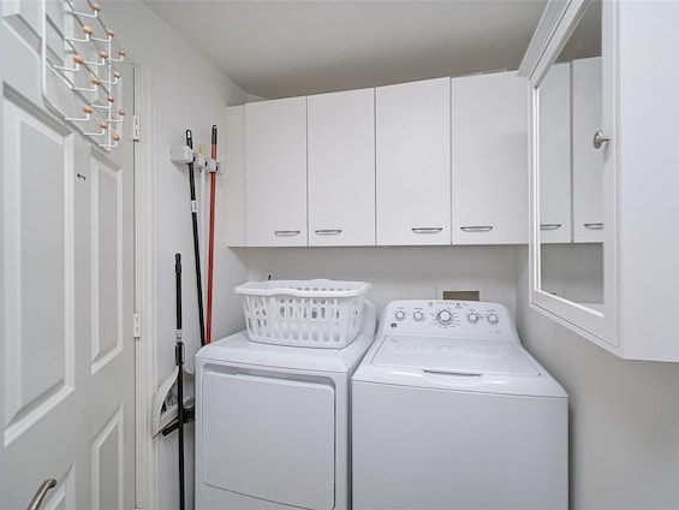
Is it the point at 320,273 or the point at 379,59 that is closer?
the point at 379,59

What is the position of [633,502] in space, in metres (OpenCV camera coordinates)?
(0.75, 0.63, 0.76)

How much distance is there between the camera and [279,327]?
153 centimetres

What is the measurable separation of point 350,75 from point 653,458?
83.2 inches

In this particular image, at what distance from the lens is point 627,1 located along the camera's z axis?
544mm

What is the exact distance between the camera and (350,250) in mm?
2128

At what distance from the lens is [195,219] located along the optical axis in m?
1.65

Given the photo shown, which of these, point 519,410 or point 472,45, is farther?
point 472,45

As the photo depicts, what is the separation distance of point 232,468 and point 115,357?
699 millimetres

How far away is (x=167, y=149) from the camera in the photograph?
154 centimetres

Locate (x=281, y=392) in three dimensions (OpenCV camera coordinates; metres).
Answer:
(-0.24, 0.58, 1.34)

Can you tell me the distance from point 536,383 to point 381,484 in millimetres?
687

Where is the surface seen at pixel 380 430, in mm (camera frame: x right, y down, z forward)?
(159, 667, 1189)

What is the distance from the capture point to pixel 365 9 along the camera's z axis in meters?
1.37

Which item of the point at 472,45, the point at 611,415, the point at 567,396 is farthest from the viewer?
the point at 472,45

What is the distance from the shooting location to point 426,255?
1.99 meters

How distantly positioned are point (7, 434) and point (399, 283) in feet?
5.78

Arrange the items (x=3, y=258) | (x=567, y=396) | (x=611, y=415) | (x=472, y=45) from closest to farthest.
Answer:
(x=3, y=258) → (x=611, y=415) → (x=567, y=396) → (x=472, y=45)

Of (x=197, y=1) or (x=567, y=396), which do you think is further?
(x=197, y=1)

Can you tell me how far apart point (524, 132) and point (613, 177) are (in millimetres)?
1098

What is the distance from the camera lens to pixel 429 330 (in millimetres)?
1688

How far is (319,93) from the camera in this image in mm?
2177

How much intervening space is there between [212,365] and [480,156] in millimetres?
1660
